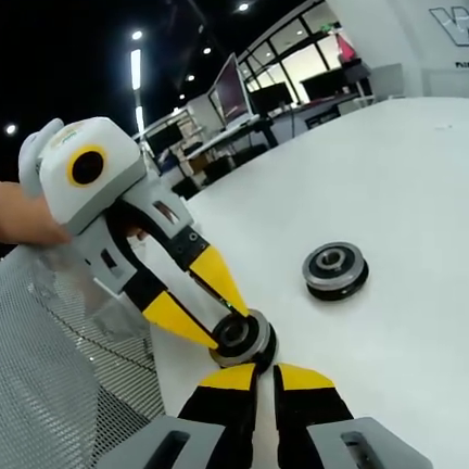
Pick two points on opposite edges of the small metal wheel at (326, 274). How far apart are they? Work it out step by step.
Real span ~ 4.0 cm
Edges: (307, 285), (362, 257)
Span in pixels = sqrt((362 - 307)**2 + (285 - 257)**2) = 62 px
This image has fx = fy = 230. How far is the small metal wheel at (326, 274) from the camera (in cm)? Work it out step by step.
Depth = focal length * real span / span in pixels = 230 * 4.0 / 62 = 14.8 cm
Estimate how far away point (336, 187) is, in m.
0.273
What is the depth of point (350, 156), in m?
0.339
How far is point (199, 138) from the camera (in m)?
3.823
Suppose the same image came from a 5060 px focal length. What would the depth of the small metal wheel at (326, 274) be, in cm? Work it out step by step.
Depth = focal length * real span / span in pixels = 5060 * 4.0 / 62 = 326.5 cm
